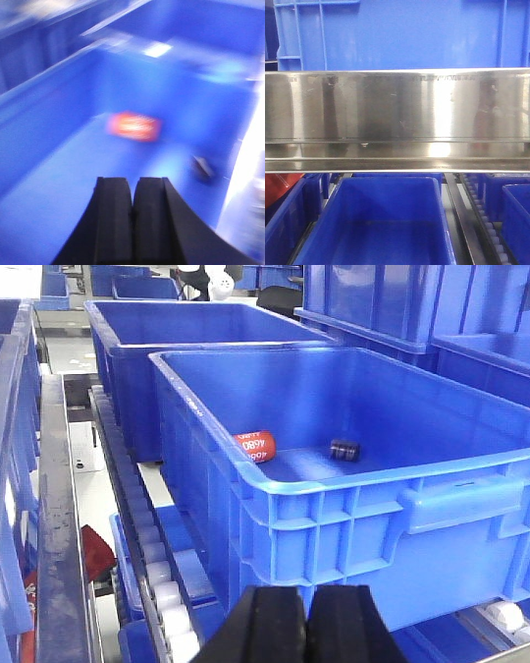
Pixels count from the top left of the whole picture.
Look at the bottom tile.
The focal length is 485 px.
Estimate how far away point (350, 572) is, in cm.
35.4
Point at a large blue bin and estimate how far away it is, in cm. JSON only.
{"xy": [407, 496], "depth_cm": 33.7}
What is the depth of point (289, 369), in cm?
72.3
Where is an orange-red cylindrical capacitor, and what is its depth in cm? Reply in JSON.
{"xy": [255, 444], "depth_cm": 69.7}
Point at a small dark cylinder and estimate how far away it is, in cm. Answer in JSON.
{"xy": [343, 449], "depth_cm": 74.5}
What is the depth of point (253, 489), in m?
0.33
